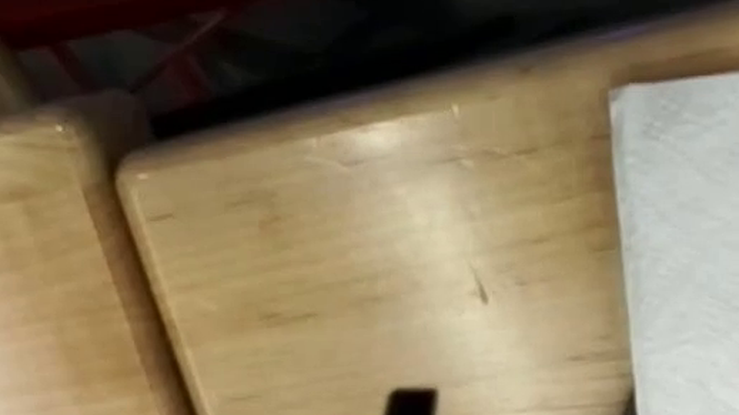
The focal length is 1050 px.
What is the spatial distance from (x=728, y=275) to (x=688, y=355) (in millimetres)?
21

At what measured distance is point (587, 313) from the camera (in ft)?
0.803

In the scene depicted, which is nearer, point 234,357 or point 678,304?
point 678,304

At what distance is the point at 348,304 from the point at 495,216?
4.3 cm

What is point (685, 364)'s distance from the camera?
234 mm

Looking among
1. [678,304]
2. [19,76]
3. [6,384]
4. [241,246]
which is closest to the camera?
[678,304]

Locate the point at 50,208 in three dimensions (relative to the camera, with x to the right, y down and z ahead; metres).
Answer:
(-0.076, 0.001, 0.273)

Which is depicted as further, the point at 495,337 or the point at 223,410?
the point at 223,410

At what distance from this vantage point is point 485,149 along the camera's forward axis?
0.242 m

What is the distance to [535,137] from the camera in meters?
0.238

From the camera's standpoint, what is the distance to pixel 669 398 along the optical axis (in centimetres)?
23.6

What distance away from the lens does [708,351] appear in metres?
0.233

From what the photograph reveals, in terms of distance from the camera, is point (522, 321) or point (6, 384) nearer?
point (522, 321)

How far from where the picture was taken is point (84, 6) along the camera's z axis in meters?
0.737

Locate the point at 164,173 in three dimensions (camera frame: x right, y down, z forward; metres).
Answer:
(-0.048, -0.007, 0.265)

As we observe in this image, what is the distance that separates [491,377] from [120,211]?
3.97 inches

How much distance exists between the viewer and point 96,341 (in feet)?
0.912

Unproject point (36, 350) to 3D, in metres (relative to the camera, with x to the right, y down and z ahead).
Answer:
(-0.084, 0.037, 0.283)

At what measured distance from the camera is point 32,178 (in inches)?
10.75

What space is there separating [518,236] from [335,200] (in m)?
0.044

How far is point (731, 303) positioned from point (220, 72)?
98.3 cm

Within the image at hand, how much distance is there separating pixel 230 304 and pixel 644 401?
0.105 metres

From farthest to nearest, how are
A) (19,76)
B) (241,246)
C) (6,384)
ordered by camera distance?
1. (19,76)
2. (6,384)
3. (241,246)
